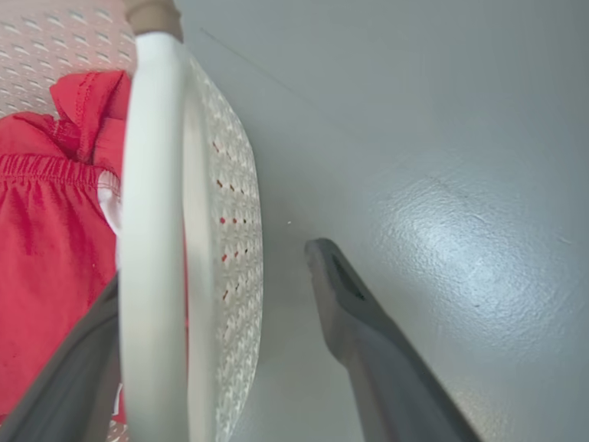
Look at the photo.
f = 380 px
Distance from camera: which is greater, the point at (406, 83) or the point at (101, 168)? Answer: the point at (406, 83)
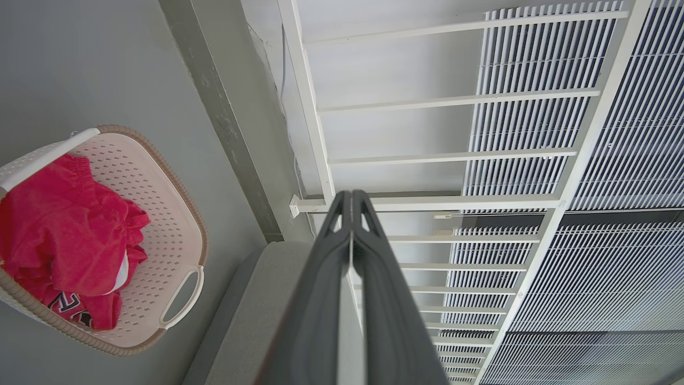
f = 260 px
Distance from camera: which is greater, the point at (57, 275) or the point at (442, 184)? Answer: the point at (442, 184)
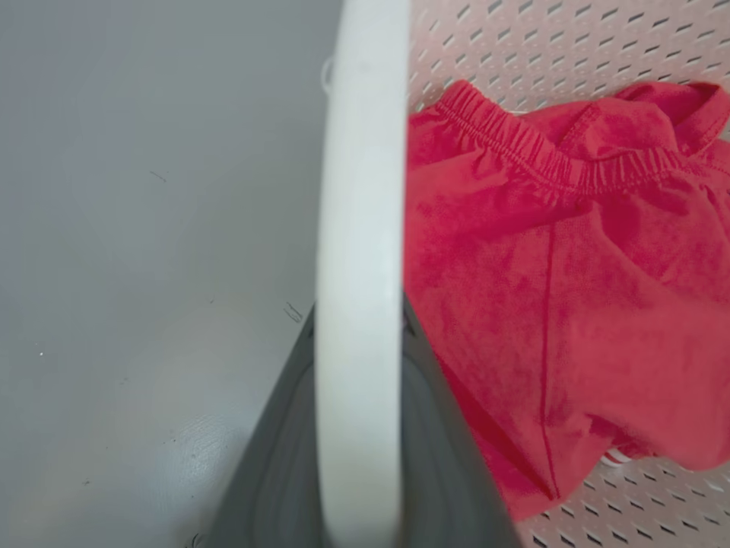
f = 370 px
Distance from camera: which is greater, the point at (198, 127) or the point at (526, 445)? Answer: the point at (198, 127)
